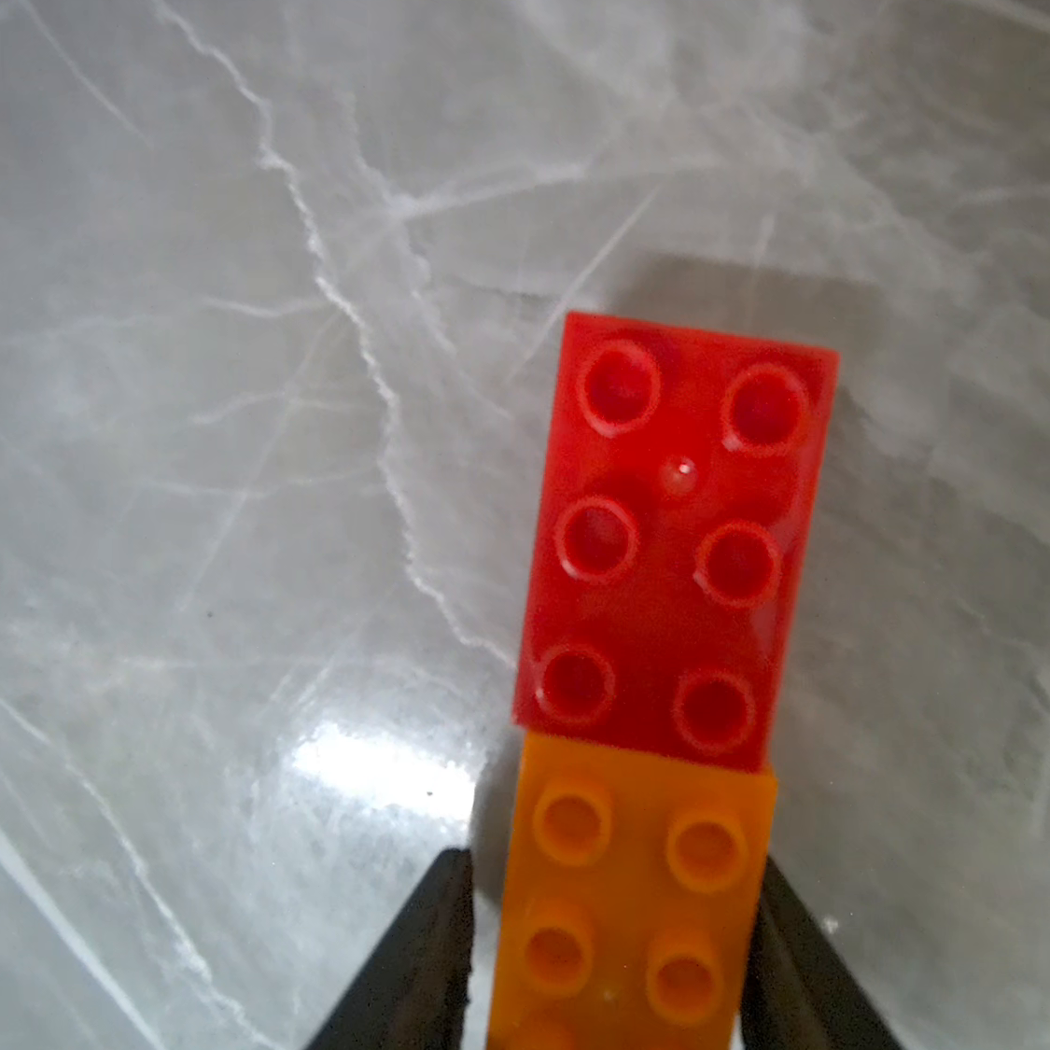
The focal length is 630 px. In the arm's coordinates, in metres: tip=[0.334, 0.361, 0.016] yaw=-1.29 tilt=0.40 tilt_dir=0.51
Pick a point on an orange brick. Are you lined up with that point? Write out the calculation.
Orange brick: at (632, 942)
Where the gripper would land: (603, 887)
Error right in the image ≈ 0.005 m
Error up in the image ≈ 0.004 m
Image right, in the arm's axes = (cos(yaw), sin(yaw)) = (cos(-1.29), sin(-1.29)) = (0.277, -0.961)
Image up, in the arm's axes = (-sin(yaw), cos(yaw)) = (0.961, 0.277)
Move = error right × image right + error up × image up = 0.005 × (0.277, -0.961) + 0.004 × (0.961, 0.277) = (0.005, -0.004) m
Goal = tip + move = (0.334, 0.361) + (0.005, -0.004) = (0.339, 0.357) m
Length of the move = √(0.005² + (-0.004)²) = 0.006 m
Lined up (within 0.02 m)? 0.006 < 0.02, so yes
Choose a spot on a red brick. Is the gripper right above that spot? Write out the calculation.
Red brick: at (680, 542)
Where the gripper would land: (603, 887)
Error right in the image ≈ 0.011 m
Error up in the image ≈ 0.051 m
Image right, in the arm's axes = (cos(yaw), sin(yaw)) = (cos(-1.29), sin(-1.29)) = (0.277, -0.961)
Image up, in the arm's axes = (-sin(yaw), cos(yaw)) = (0.961, 0.277)
Move = error right × image right + error up × image up = 0.011 × (0.277, -0.961) + 0.051 × (0.961, 0.277) = (0.052, 0.004) m
Goal = tip + move = (0.334, 0.361) + (0.052, 0.004) = (0.386, 0.365) m
Length of the move = √(0.052² + 0.004²) = 0.052 m
Lined up (within 0.02 m)? 0.052 ≥ 0.02, so no
